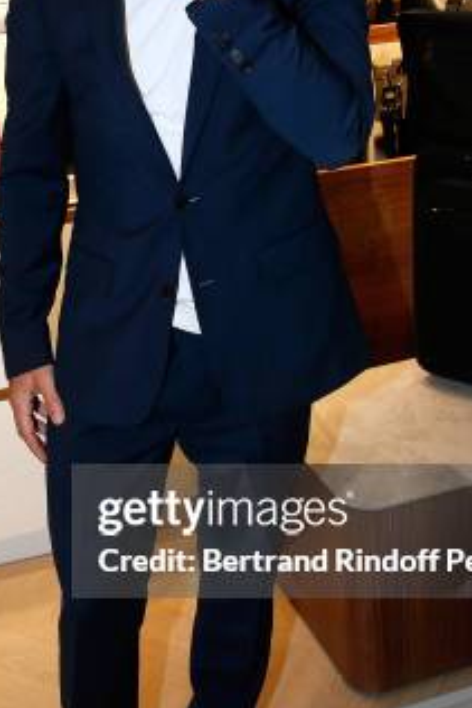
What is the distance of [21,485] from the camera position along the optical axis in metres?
2.73

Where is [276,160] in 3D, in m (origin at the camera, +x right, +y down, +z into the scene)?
(0.05, -0.26, 1.56)

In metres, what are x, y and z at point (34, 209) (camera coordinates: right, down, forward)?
(-0.29, -0.20, 1.64)

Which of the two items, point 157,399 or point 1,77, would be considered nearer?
point 157,399

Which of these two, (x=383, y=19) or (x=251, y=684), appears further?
(x=383, y=19)

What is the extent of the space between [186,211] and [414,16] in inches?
35.8

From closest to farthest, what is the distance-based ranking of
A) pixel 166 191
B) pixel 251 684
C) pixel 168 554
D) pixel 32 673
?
pixel 166 191 → pixel 251 684 → pixel 32 673 → pixel 168 554

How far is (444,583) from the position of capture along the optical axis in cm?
219

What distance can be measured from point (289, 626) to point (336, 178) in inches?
41.2

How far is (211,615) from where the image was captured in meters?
1.85

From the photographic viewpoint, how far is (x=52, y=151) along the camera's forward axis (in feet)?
5.31

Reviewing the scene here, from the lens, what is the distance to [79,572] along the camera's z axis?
66.4 inches

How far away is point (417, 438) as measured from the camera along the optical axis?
2250mm

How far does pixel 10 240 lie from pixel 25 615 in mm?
1177

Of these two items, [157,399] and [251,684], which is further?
[251,684]

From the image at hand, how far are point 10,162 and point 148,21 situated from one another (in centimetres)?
28

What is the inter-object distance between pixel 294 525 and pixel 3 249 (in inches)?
32.9

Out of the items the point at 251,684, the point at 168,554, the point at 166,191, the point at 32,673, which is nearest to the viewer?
the point at 166,191

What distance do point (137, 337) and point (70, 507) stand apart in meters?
0.29

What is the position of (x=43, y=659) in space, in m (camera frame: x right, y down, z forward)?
(-0.40, 0.63, 2.41)

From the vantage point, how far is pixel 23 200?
5.35 feet

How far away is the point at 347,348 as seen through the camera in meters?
1.66

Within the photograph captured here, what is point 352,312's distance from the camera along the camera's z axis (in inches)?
66.2
